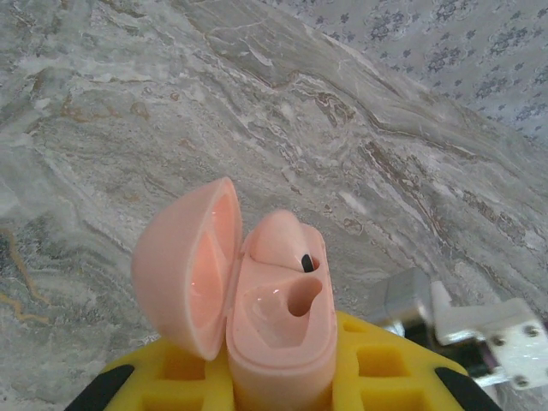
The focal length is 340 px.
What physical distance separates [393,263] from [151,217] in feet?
0.705

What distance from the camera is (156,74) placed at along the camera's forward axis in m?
0.277

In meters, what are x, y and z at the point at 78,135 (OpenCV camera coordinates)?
(-0.134, -0.047, 0.223)

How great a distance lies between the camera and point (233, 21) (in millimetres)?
359

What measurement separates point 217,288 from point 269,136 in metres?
0.254

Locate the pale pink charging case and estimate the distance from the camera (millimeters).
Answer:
(282, 343), 61 millimeters

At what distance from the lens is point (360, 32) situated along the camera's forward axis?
1.542 feet

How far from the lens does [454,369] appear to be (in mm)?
61

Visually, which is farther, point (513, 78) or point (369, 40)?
point (513, 78)

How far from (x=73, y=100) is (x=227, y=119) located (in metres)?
0.116

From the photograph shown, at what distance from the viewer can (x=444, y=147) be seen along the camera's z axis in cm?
45.6

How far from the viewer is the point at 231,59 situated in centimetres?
33.0

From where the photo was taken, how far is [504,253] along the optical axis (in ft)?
1.343

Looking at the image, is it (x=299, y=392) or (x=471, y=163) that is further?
(x=471, y=163)

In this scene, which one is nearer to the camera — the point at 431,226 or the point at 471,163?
the point at 431,226

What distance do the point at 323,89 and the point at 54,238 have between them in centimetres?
30.2

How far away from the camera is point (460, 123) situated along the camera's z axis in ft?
1.689

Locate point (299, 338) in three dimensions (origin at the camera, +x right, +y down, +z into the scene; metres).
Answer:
(0.004, 0.024, 0.062)
